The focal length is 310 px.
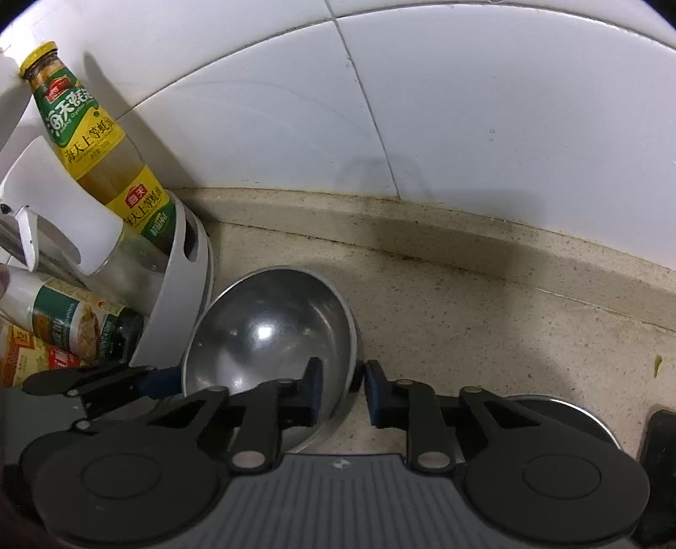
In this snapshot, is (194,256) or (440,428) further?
(194,256)

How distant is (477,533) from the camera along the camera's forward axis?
0.116 ft

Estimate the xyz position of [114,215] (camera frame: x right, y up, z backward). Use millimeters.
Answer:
(-166, 56, -181)

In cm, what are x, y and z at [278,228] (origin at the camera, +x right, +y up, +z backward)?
(-5.9, 5.8, -28.1)

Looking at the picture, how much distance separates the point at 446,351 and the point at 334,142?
145mm

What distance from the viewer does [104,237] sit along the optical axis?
17.0cm

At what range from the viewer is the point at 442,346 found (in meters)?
0.188

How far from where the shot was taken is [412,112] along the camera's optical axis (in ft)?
0.441

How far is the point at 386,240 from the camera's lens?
8.76 inches

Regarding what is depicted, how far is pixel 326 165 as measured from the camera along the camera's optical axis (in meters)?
0.200

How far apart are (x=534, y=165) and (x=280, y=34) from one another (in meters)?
0.141

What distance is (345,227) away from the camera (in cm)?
23.2

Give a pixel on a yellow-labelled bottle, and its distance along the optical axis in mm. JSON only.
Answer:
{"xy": [102, 143], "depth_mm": 177}

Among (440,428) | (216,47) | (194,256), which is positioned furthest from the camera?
(194,256)

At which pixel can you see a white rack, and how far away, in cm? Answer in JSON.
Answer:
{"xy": [185, 286], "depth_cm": 24.1}

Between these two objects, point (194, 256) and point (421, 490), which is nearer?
point (421, 490)

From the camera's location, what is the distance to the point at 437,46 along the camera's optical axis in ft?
0.314

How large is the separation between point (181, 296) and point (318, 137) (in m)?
0.164

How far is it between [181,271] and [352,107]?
186mm
